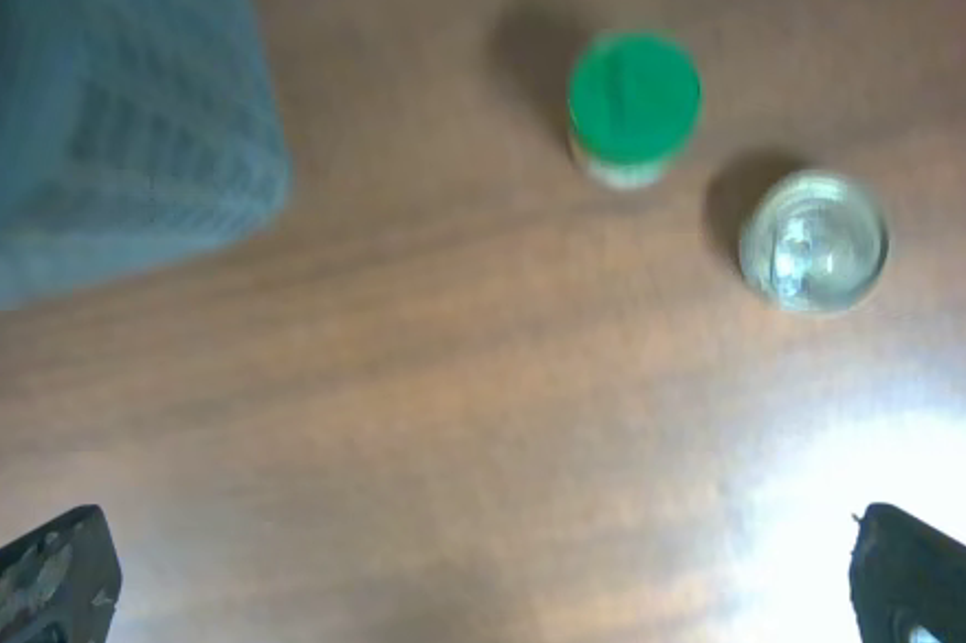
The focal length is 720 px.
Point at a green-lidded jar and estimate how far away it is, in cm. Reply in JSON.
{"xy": [634, 84], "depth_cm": 35.9}
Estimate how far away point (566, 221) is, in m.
0.446
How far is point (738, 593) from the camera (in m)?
0.429
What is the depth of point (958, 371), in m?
0.417
